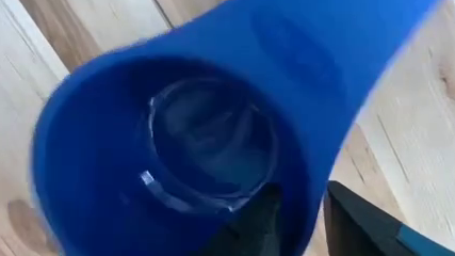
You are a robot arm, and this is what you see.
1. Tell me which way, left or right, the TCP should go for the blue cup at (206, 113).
Should be left.
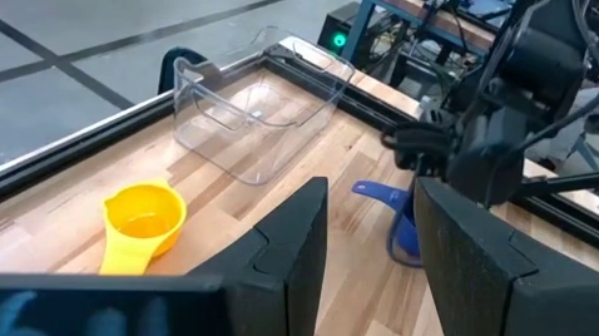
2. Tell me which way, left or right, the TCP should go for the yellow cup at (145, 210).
Should be left.
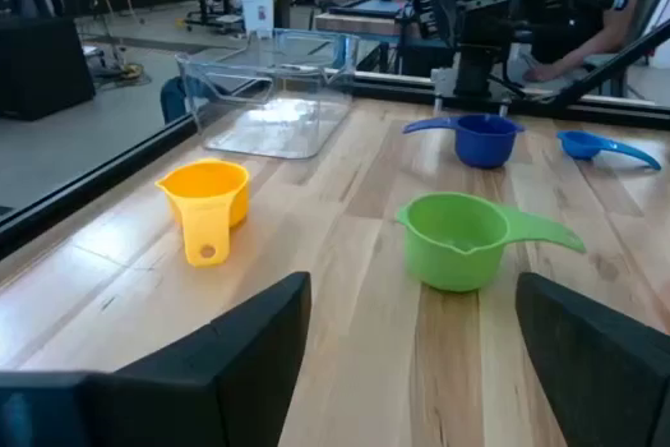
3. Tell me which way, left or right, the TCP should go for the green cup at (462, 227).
Should be right.
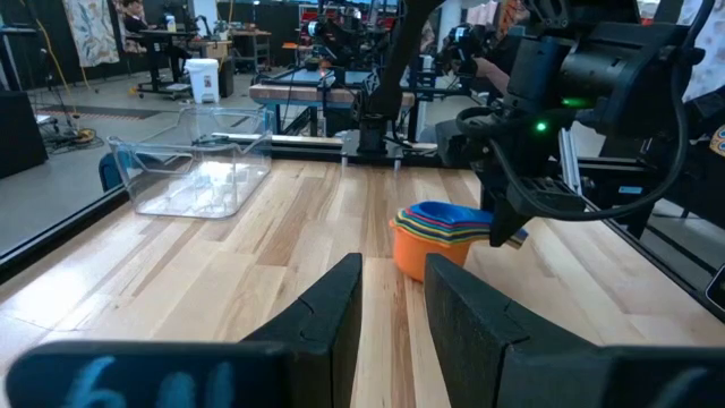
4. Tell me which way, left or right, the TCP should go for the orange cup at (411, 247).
Should be right.
